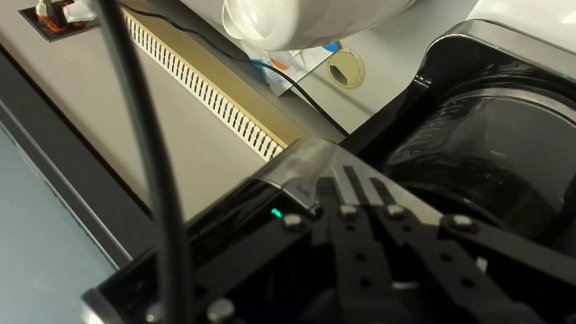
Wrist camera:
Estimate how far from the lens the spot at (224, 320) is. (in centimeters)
~8.6cm
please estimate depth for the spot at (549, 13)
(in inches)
~12.2in
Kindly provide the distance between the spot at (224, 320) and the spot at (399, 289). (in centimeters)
~4.4cm
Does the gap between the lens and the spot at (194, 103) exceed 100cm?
no
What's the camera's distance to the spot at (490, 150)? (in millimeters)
~249mm
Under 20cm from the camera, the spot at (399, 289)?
yes
